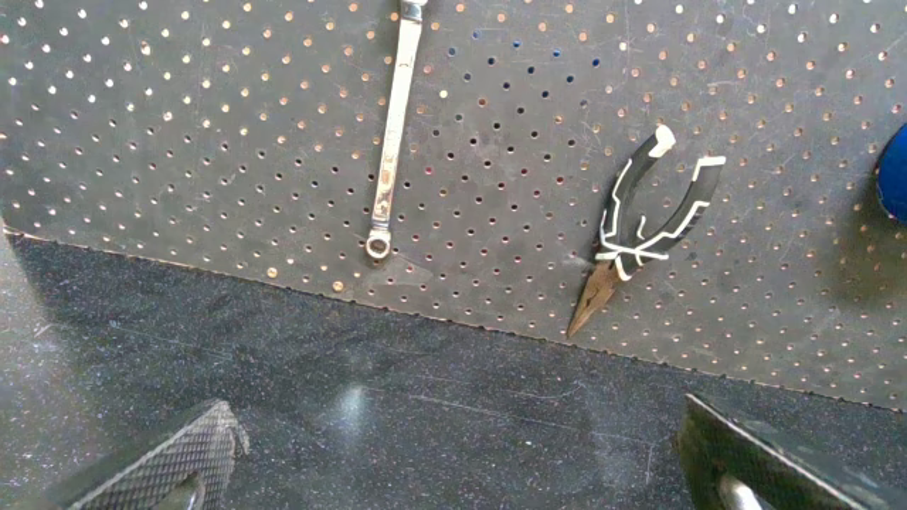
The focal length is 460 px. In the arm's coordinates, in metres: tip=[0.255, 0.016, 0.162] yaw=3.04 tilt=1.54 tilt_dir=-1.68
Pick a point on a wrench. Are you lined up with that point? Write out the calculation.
Wrench: at (373, 241)
Where the gripper would land if it went straight down: below the image
Error right in the image ~ -0.050 m
Error up in the image ~ 0.239 m
Image right, in the arm's axes = (cos(yaw), sin(yaw)) = (cos(3.04), sin(3.04)) = (-0.995, 0.101)
Image up, in the arm's axes = (-sin(yaw), cos(yaw)) = (-0.101, -0.995)
Move = error right * image right + error up * image up = -0.050 * (-0.995, 0.101) + 0.239 * (-0.101, -0.995) = (0.026, -0.243) m
Target = tip + move = (0.255, 0.016) + (0.026, -0.243) = (0.281, -0.227) m
Length of the move = sqrt(0.026**2 + (-0.243)**2) = 0.244 m
Lined up (within 0.02 m)? 0.244 >= 0.02, so no
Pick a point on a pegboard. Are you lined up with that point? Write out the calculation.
Pegboard: at (196, 108)
Where the gripper would land if it went straight down: below the image
Error right in the image ~ -0.186 m
Error up in the image ~ 0.244 m
Image right, in the arm's axes = (cos(yaw), sin(yaw)) = (cos(3.04), sin(3.04)) = (-0.995, 0.101)
Image up, in the arm's axes = (-sin(yaw), cos(yaw)) = (-0.101, -0.995)
Move = error right * image right + error up * image up = -0.186 * (-0.995, 0.101) + 0.244 * (-0.101, -0.995) = (0.160, -0.262) m
Target = tip + move = (0.255, 0.016) + (0.160, -0.262) = (0.415, -0.246) m
Length of the move = sqrt(0.160**2 + (-0.262)**2) = 0.307 m
Lined up (within 0.02 m)? 0.307 >= 0.02, so no
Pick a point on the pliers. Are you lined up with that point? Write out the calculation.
Pliers: at (628, 250)
Where the gripper would land if it went straight down: below the image
Error right in the image ~ 0.124 m
Error up in the image ~ 0.216 m
Image right, in the arm's axes = (cos(yaw), sin(yaw)) = (cos(3.04), sin(3.04)) = (-0.995, 0.101)
Image up, in the arm's axes = (-sin(yaw), cos(yaw)) = (-0.101, -0.995)
Move = error right * image right + error up * image up = 0.124 * (-0.995, 0.101) + 0.216 * (-0.101, -0.995) = (-0.145, -0.202) m
Target = tip + move = (0.255, 0.016) + (-0.145, -0.202) = (0.110, -0.186) m
Length of the move = sqrt((-0.145)**2 + (-0.202)**2) = 0.249 m
Lined up (within 0.02 m)? 0.249 >= 0.02, so no
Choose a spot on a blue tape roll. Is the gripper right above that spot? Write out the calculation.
Blue tape roll: at (893, 162)
Where the gripper would land if it went straight down: below the image
Error right in the image ~ 0.275 m
Error up in the image ~ 0.243 m
Image right, in the arm's axes = (cos(yaw), sin(yaw)) = (cos(3.04), sin(3.04)) = (-0.995, 0.101)
Image up, in the arm's axes = (-sin(yaw), cos(yaw)) = (-0.101, -0.995)
Move = error right * image right + error up * image up = 0.275 * (-0.995, 0.101) + 0.243 * (-0.101, -0.995) = (-0.298, -0.214) m
Target = tip + move = (0.255, 0.016) + (-0.298, -0.214) = (-0.043, -0.198) m
Length of the move = sqrt((-0.298)**2 + (-0.214)**2) = 0.367 m
Lined up (within 0.02 m)? 0.367 >= 0.02, so no
